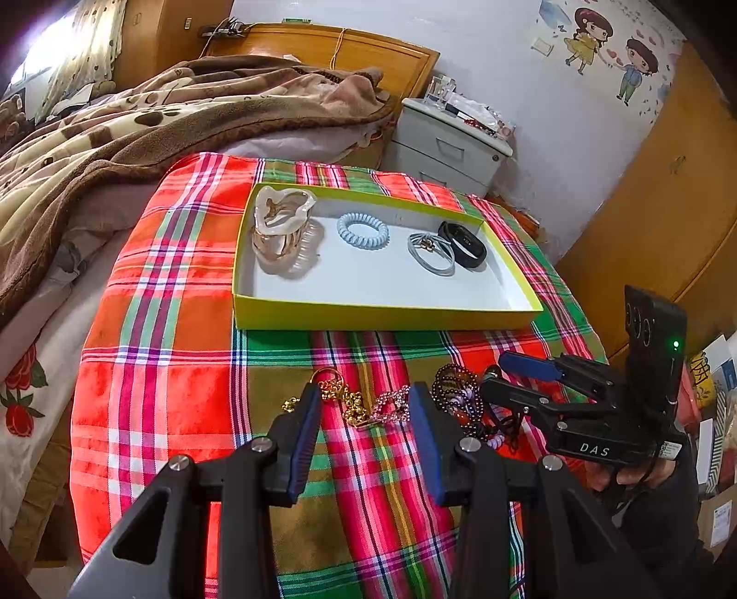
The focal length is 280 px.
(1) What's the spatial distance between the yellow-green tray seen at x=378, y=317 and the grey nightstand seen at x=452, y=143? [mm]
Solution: 868
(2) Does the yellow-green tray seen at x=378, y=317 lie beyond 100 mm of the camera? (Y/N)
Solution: Y
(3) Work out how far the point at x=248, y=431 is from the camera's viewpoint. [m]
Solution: 0.141
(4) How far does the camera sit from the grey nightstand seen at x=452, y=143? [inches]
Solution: 30.7
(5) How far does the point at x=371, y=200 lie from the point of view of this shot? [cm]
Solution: 28.4
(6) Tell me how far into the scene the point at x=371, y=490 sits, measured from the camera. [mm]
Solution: 143
